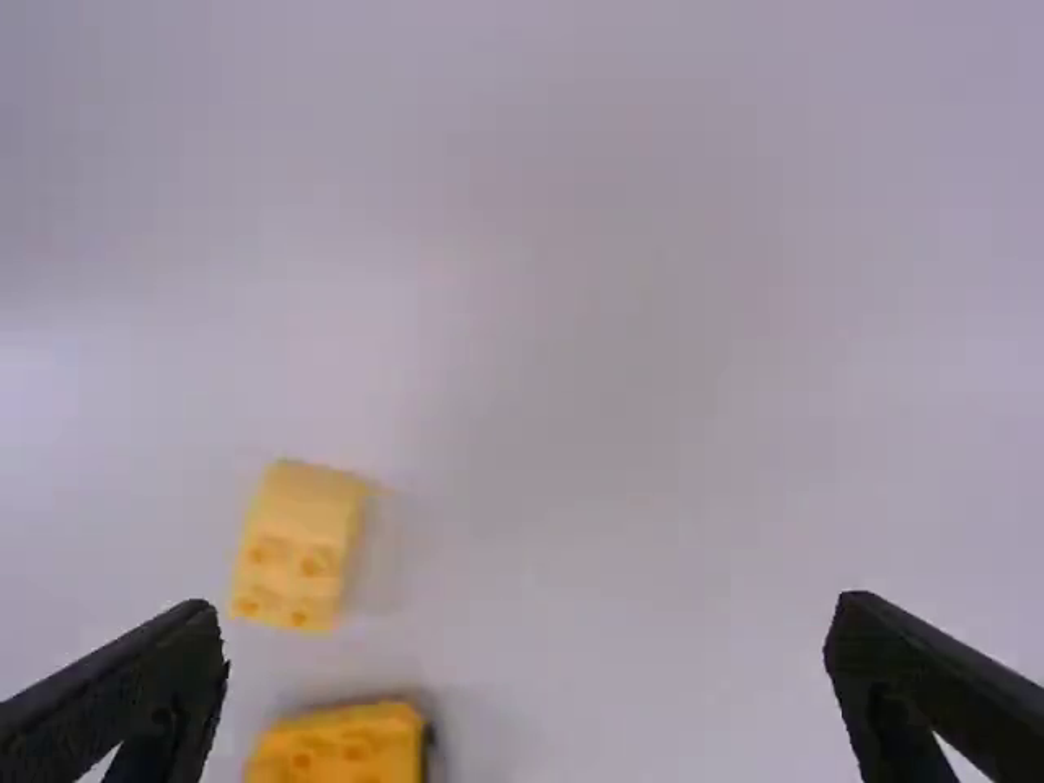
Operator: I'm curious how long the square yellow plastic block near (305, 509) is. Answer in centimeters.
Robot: About 4.9cm
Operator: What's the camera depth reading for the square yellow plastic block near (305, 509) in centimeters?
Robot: About 19.1cm
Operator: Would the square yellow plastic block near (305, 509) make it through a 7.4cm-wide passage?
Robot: Yes
